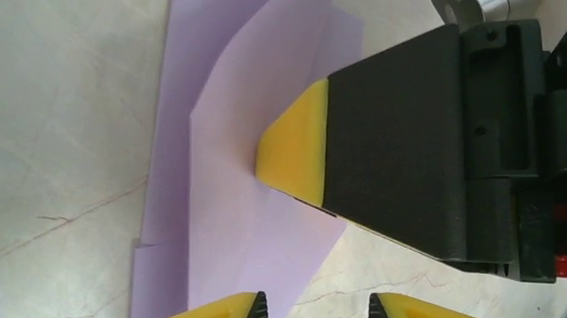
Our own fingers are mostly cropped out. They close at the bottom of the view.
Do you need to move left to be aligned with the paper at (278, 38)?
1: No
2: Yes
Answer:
2
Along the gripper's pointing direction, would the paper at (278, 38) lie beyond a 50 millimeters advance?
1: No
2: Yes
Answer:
2
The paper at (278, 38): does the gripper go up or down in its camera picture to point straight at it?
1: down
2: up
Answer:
2
